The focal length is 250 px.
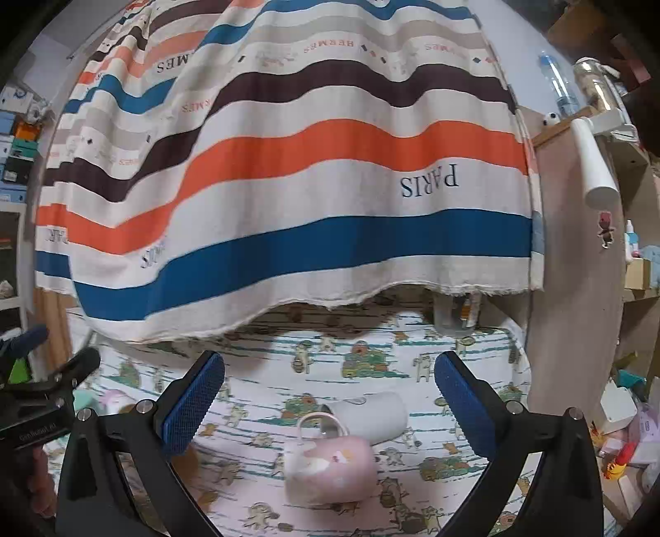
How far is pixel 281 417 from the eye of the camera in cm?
38.0

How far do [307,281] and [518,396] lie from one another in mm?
438

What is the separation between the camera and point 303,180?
32.8cm

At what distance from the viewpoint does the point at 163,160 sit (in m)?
0.35

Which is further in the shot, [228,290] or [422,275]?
[422,275]

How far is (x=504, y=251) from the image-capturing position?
30.1 cm

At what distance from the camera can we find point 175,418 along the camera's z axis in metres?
0.06

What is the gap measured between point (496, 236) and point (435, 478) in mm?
339

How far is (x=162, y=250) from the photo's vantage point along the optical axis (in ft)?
1.07

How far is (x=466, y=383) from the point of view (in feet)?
0.25

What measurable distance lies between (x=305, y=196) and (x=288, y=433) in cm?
35.8

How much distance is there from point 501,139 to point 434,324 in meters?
0.35

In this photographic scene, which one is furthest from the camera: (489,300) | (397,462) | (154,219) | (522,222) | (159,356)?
(489,300)

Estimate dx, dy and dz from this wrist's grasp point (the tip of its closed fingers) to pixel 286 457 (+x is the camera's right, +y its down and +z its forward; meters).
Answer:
(-0.044, 0.140, 0.074)

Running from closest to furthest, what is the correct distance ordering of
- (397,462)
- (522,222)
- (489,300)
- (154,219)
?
(397,462), (522,222), (154,219), (489,300)

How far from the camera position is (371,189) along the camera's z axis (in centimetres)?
32.9

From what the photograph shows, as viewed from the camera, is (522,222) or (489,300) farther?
(489,300)

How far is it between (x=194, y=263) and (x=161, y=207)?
189 mm

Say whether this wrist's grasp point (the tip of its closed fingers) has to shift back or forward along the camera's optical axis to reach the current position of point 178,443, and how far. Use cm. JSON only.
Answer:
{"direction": "back", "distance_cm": 7.0}

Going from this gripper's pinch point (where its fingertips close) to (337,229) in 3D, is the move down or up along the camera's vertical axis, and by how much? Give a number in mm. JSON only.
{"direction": "up", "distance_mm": 97}

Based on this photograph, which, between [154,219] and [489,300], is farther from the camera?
[489,300]

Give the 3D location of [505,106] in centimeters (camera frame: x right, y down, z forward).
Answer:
(30.4, -29.8, 28.1)

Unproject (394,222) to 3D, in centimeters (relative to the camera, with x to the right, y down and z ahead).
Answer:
(10.2, -8.8, 38.3)

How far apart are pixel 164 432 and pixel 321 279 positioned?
274 mm

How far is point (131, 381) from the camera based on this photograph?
0.39 metres

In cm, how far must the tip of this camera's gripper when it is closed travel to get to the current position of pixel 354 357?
26.9

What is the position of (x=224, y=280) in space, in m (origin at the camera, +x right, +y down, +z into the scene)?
(-0.132, 0.002, 0.297)
